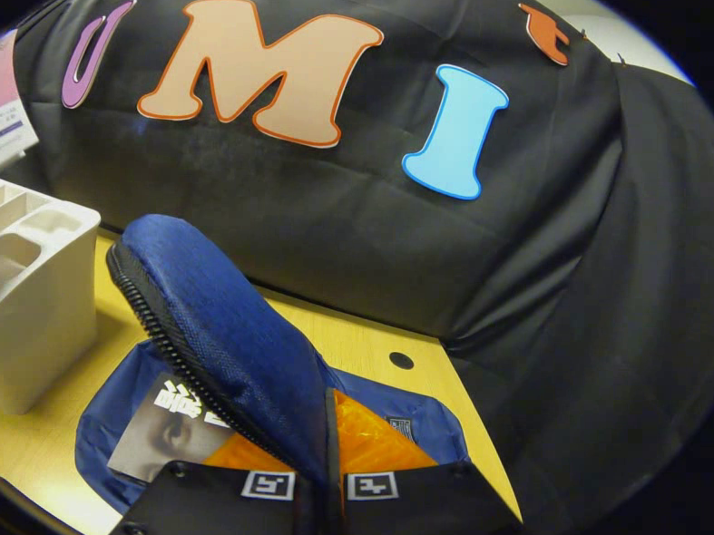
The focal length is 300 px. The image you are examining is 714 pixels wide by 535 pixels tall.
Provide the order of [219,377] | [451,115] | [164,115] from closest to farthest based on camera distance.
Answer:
[219,377]
[164,115]
[451,115]

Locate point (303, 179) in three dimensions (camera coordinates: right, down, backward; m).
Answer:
(-0.084, -0.161, -0.444)

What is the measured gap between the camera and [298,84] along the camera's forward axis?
1.195 ft

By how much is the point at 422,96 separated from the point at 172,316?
51.4cm

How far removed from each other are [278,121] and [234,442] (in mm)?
461

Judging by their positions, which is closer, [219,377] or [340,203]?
[219,377]

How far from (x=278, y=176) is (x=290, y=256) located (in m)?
0.160

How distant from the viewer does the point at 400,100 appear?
0.407 m

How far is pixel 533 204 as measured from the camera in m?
0.504

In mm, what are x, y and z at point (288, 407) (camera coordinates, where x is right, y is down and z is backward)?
(-22, 55, -87)

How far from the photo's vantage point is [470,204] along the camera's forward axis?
494 millimetres

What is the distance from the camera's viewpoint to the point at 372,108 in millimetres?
406

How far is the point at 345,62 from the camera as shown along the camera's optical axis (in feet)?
1.176

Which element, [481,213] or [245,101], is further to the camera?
[481,213]

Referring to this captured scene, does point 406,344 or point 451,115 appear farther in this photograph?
point 406,344

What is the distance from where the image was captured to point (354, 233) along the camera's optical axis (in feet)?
1.617

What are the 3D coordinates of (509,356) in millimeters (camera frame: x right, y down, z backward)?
(402, 258, -653)

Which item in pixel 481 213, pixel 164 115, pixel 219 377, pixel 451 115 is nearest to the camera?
pixel 219 377

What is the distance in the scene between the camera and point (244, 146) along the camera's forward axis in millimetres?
404

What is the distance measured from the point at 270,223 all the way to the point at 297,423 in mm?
434

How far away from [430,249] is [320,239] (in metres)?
0.200

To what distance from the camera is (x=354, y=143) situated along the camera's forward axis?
0.428 metres

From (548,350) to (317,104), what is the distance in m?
0.813
